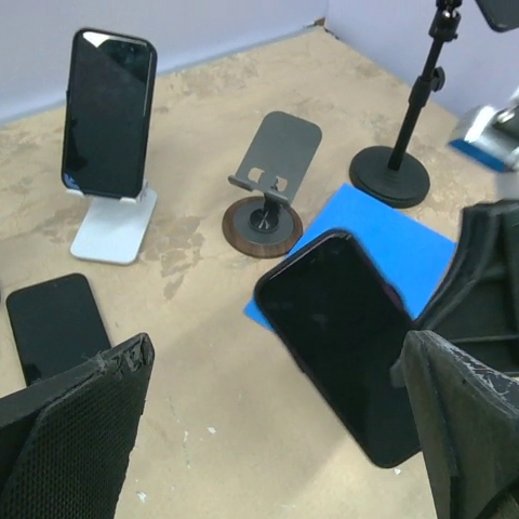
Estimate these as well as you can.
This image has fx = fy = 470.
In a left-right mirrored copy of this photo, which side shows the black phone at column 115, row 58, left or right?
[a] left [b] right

b

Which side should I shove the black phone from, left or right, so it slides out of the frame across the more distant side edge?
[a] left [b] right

a

